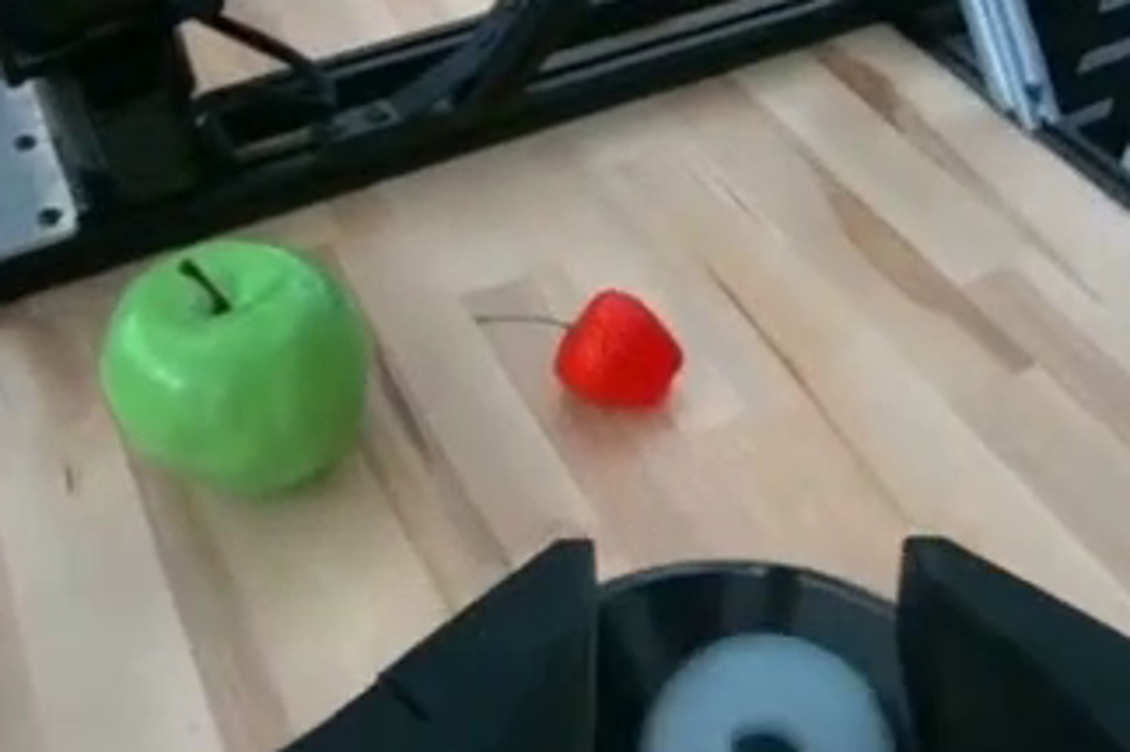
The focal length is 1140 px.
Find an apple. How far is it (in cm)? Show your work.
Pixel: (236, 358)
Edge pixels: (111, 321), (360, 404)
Span in the image = sqrt((360 - 111)**2 + (404 - 321)**2) = 262 px
True span ~ 7.7 cm
Depth = focal length * true span / span in the image = 1140 * 7.7 / 262 = 33.5 cm
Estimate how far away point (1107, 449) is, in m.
0.399
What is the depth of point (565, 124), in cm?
52.0
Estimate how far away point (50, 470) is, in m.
0.383
